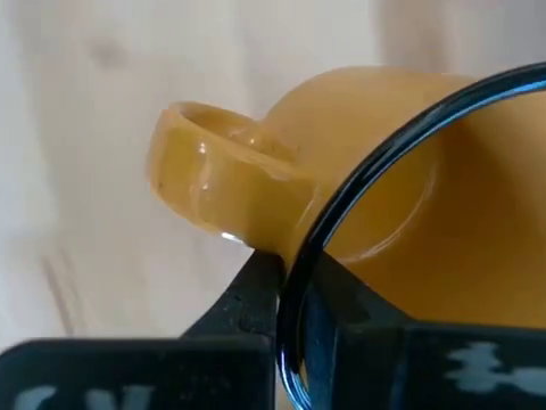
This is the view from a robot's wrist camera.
**Camera-to-handle near (217,171) range? Tell me briefly.**
Maybe 9.3 cm.

**Camera-to-spot at (291,239) range? Tell me briefly.**
Maybe 9.4 cm.

**Camera-to-spot at (287,75) range? Tell me briefly.**
Maybe 24.5 cm.

**Camera-to-spot at (230,79) range? Tell me briefly.**
Maybe 23.9 cm.

**Camera-to-spot at (137,333) range? Tell me briefly.**
Maybe 25.6 cm.

**Camera-to-spot at (316,229) range? Tell me briefly.**
Maybe 8.6 cm.

**Find the depth of the spot at (447,37). Tell me briefly.**
It's about 25.7 cm away.

**Find the depth of the spot at (80,84). Tell me briefly.**
It's 22.6 cm away.

